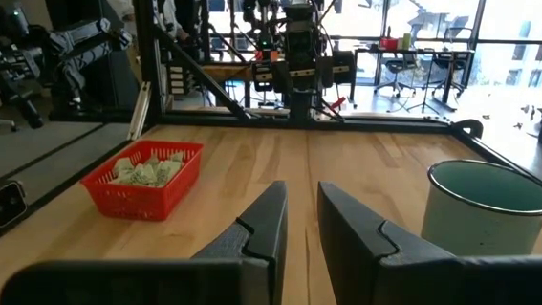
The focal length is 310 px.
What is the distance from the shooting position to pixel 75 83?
794 mm

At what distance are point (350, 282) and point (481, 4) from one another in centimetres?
474.9

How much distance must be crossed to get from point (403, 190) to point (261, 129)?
14.82 inches

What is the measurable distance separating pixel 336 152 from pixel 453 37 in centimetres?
413.4

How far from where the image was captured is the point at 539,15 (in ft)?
11.550

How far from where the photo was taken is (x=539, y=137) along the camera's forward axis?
119.44 inches

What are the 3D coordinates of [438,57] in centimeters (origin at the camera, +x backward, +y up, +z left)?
(-386.8, 120.5, -212.9)

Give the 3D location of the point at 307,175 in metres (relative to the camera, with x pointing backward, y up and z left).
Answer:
(-0.531, -0.039, -0.062)

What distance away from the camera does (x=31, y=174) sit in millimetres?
1992

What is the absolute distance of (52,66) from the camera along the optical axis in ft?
2.376

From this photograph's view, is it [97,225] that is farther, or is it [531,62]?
[531,62]

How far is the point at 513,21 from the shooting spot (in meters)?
3.614

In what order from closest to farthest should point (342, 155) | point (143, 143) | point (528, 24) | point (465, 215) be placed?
1. point (465, 215)
2. point (143, 143)
3. point (342, 155)
4. point (528, 24)

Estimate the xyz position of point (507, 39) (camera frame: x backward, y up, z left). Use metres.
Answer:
(-3.670, 1.378, -2.886)

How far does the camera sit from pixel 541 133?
3.006 m

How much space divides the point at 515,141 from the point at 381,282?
3799mm

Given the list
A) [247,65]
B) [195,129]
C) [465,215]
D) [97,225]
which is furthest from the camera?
[247,65]

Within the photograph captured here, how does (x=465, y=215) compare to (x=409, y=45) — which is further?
(x=409, y=45)

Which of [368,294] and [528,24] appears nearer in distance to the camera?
[368,294]

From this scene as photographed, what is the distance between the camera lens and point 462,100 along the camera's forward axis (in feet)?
12.705

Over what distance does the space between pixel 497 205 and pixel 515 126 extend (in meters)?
3.961

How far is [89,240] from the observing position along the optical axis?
370 mm

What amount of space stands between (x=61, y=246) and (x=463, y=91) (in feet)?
14.980
